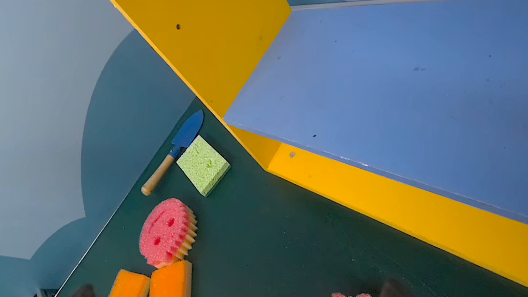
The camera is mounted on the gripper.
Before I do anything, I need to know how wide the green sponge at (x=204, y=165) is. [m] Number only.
0.069

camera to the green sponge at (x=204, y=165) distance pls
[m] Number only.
0.613

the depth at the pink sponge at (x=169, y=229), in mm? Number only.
546

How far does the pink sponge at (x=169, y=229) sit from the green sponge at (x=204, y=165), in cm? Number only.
12.6

